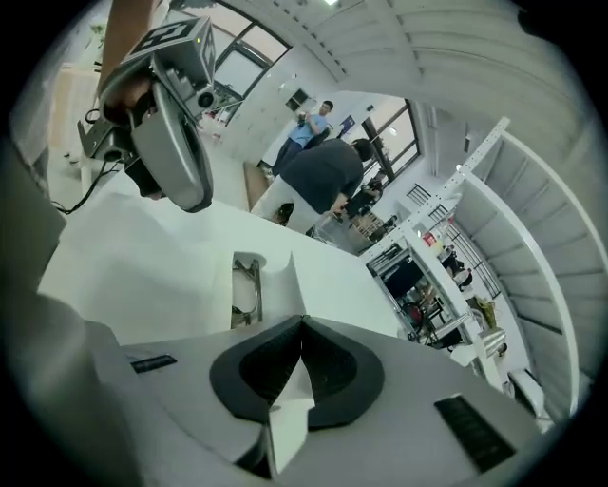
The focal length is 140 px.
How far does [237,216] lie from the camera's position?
0.240m

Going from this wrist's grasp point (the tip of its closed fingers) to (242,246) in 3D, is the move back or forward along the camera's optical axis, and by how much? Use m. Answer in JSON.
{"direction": "forward", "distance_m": 0.099}

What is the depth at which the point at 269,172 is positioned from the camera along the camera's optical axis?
2.677 meters

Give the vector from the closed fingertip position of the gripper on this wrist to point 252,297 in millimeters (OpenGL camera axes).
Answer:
(-51, -6, -43)

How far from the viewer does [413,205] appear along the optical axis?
4541 millimetres

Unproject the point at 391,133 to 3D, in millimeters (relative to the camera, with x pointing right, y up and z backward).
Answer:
(2784, 3526, -3486)

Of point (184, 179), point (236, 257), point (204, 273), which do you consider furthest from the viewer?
point (236, 257)

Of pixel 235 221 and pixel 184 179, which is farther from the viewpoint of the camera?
pixel 235 221

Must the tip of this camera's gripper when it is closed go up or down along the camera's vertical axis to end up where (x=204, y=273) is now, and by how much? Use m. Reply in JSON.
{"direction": "up", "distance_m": 0.021}

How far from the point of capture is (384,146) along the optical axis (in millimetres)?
3805

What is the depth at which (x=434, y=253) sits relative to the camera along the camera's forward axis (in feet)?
2.135

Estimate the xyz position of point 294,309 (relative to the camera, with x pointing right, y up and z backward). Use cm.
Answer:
(-1.0, -6.6, -13.7)

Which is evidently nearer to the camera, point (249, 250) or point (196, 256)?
point (196, 256)

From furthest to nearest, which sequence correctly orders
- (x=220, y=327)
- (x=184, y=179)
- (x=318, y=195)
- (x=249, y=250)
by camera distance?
(x=318, y=195) > (x=249, y=250) > (x=220, y=327) > (x=184, y=179)

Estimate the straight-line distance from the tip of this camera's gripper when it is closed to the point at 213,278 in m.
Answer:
0.102

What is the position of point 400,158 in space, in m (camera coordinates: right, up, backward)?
(3.510, 3.144, -4.222)

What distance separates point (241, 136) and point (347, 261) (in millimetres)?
2966

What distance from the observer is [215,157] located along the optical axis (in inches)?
79.71

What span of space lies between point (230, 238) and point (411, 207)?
6.157 metres

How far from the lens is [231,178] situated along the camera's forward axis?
199.2 cm

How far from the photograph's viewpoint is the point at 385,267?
40.90 inches

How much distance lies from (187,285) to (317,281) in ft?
0.745

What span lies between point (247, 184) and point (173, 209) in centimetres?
222.5

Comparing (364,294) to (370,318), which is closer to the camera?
(370,318)

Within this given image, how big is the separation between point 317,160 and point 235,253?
0.877 meters

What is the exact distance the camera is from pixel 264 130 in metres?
2.217

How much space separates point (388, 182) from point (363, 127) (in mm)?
2470
